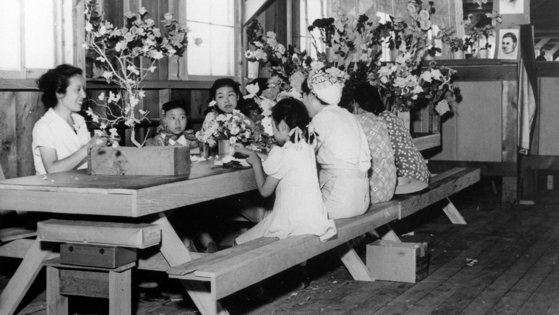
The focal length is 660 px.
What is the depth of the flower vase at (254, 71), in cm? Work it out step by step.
Opposite edges: (253, 61), (253, 79)
True size ≈ 18.0 cm
Size in the image = 79 - 61 = 18 px
Distance = focal length · true size / size in the image = 660 · 18.0 / 18 = 660.0 cm
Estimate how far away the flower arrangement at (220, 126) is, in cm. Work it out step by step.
Opposite edges: (195, 133), (252, 132)
True size ≈ 31.9 cm
Size in the image = √((252 - 195)² + (133 - 132)²) = 57 px
Distance = focal length · true size / size in the image = 660 · 31.9 / 57 = 369.4 cm
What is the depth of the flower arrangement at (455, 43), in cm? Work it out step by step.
Opposite edges: (442, 40), (473, 42)
True size ≈ 32.3 cm
Size in the image = √((473 - 442)² + (42 - 40)²) = 31 px
Distance = focal length · true size / size in the image = 660 · 32.3 / 31 = 687.7 cm
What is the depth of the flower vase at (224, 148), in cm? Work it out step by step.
Opposite edges: (221, 139), (221, 158)
True size ≈ 10.4 cm
Size in the image = 158 - 139 = 19 px
Distance = focal length · true size / size in the image = 660 · 10.4 / 19 = 361.3 cm
